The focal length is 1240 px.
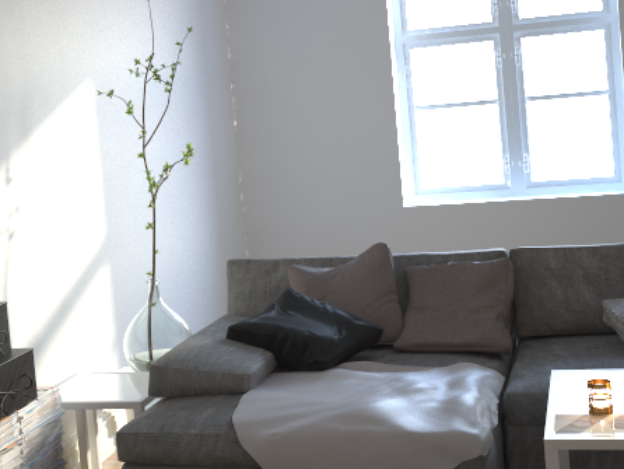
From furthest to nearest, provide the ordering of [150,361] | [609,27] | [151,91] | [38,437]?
[609,27] → [151,91] → [150,361] → [38,437]

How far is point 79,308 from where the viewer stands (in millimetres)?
4824

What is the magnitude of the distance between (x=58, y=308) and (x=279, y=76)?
2.83 meters

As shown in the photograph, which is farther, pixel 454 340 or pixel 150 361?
pixel 150 361

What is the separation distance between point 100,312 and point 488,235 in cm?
267

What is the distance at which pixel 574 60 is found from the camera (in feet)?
22.9

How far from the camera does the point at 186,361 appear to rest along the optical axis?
4029 mm

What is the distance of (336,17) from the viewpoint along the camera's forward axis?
697 cm

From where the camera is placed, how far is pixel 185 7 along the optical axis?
251 inches

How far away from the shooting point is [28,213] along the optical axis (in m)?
4.42

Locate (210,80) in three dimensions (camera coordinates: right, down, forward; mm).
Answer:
(-553, -842, 6745)

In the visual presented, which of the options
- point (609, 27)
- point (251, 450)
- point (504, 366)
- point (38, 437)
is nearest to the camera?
point (251, 450)

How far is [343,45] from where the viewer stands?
698 centimetres

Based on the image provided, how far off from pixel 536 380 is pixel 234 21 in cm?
371

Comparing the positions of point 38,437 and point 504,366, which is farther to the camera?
point 504,366

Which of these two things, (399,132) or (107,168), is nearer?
(107,168)

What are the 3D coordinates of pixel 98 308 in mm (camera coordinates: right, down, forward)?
(-869, 304, 5021)

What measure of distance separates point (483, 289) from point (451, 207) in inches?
96.5

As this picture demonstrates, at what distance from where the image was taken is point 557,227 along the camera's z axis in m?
6.88

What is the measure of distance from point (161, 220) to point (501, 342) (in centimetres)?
203

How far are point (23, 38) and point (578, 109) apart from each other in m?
3.60

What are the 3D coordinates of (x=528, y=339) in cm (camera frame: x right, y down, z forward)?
(78, 38, 468)

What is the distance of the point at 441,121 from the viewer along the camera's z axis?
718 centimetres
